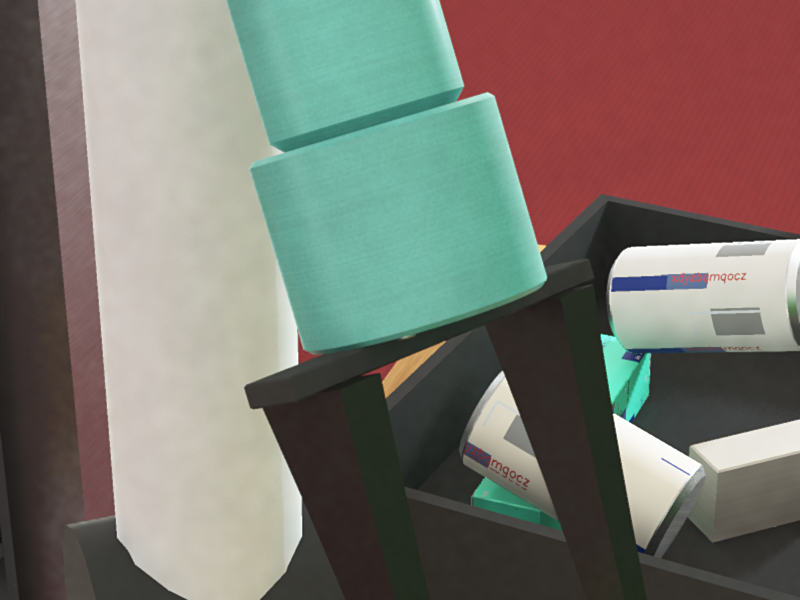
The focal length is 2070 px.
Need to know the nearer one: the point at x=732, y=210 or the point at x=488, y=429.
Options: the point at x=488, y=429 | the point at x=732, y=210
the point at x=488, y=429

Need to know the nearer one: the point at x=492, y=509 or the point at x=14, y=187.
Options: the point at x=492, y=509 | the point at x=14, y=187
the point at x=492, y=509

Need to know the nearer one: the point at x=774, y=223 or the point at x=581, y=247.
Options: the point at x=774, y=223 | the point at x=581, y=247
the point at x=581, y=247

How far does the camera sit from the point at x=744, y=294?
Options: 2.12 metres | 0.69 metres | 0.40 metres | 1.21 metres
1.21 metres

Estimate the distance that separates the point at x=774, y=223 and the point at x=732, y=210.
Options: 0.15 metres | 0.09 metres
0.09 metres

